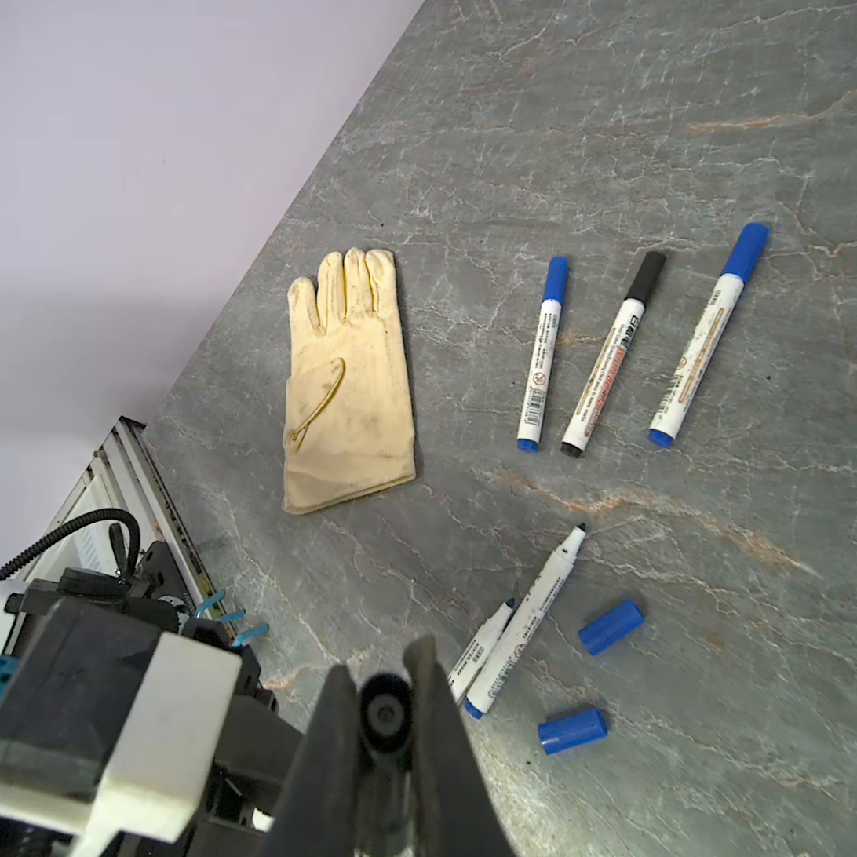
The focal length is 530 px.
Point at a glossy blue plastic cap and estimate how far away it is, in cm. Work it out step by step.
Location: (756, 235)
Edges: (736, 274), (760, 224)
Span in the image = sqrt((760 - 736)**2 + (274 - 224)**2) = 55 px
Actual span ~ 3.3 cm
Depth = focal length * actual span / span in the image = 530 * 3.3 / 55 = 31.8 cm
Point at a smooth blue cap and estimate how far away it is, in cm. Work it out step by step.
Location: (578, 729)
Edges: (540, 741), (604, 721)
Span in the image = sqrt((604 - 540)**2 + (741 - 721)**2) = 67 px
Actual span ~ 3.5 cm
Depth = focal length * actual span / span in the image = 530 * 3.5 / 67 = 27.7 cm
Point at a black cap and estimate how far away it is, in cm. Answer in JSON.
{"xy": [647, 278], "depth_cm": 34.2}
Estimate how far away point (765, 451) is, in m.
0.282
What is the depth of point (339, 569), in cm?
41.5
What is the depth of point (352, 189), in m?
0.587
